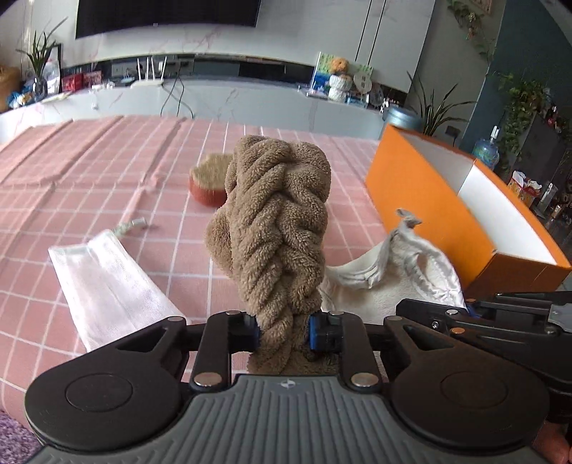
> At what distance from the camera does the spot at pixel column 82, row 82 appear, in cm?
118.5
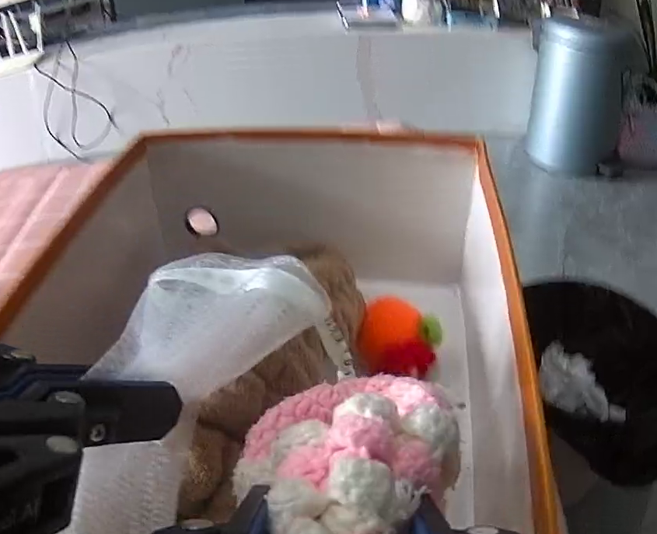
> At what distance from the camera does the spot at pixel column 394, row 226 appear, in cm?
37.5
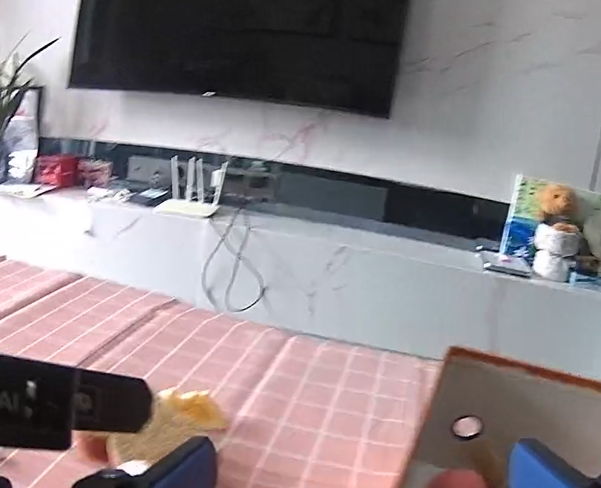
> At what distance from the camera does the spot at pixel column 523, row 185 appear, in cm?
169.9
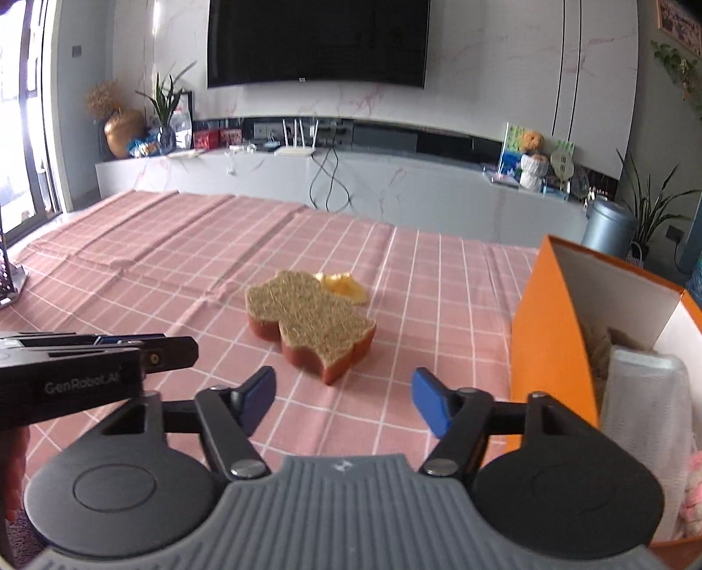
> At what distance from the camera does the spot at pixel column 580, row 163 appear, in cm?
131.3
